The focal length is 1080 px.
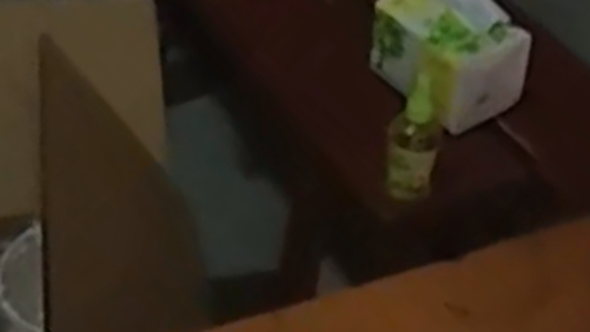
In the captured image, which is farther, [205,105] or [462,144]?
[205,105]

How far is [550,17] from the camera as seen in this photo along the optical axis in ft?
5.48

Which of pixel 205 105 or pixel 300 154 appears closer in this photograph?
pixel 300 154

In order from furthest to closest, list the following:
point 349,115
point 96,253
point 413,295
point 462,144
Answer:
point 349,115
point 462,144
point 96,253
point 413,295

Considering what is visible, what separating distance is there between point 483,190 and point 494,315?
46.4cm

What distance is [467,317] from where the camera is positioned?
0.55 m

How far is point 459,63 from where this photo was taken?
993 millimetres

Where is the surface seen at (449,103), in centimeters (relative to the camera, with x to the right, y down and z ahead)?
(14.4, -5.8, 100.4)

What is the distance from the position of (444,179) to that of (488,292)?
441 millimetres

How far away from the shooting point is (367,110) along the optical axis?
1.43 metres

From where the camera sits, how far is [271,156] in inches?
60.03

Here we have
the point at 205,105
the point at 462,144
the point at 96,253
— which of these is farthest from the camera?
the point at 205,105

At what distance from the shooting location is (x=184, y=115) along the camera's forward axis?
1.71 meters

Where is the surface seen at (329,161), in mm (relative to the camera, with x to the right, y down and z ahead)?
(48, -7, 1494)

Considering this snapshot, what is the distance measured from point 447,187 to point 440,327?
1.549ft

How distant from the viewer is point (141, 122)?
111.7 centimetres

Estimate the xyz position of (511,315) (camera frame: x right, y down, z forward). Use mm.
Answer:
(112, 77, 558)

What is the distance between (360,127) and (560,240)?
2.810 feet

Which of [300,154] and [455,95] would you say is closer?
[455,95]

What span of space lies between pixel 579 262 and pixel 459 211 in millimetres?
451

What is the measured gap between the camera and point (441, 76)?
1.00 m

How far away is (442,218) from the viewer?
3.393 feet
